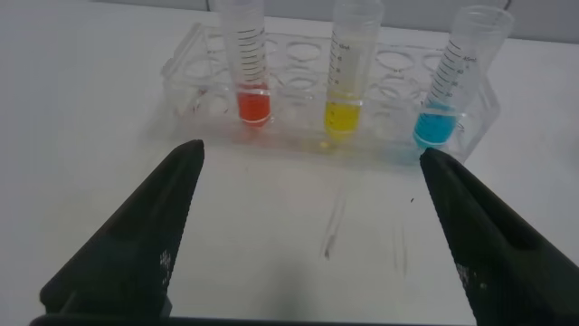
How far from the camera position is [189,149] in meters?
0.109

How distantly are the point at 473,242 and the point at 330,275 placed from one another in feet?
0.414

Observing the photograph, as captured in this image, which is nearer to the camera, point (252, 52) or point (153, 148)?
point (252, 52)

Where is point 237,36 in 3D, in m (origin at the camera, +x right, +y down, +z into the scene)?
(-0.032, -0.082, 0.186)

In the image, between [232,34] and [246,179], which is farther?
[246,179]

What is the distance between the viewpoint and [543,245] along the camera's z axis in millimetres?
74

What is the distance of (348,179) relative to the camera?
9.72 inches

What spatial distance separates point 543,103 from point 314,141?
0.842ft

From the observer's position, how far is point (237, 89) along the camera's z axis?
220 millimetres

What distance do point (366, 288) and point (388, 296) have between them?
0.047 ft

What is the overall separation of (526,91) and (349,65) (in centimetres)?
26.1

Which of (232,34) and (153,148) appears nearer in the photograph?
(232,34)

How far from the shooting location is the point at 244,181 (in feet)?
0.807

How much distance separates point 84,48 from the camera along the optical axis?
0.386 metres

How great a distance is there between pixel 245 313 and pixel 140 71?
305mm

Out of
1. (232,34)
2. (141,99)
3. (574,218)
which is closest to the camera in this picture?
(232,34)

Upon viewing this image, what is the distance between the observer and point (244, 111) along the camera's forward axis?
237 mm

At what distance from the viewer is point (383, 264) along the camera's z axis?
0.661ft

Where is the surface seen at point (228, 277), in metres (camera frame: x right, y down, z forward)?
(-0.040, 0.076, 0.199)

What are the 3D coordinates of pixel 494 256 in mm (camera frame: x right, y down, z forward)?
(54, 24, 76)

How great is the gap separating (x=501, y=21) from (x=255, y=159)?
0.194 m

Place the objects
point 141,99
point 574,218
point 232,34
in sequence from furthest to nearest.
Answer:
1. point 141,99
2. point 574,218
3. point 232,34

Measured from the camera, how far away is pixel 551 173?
253 mm
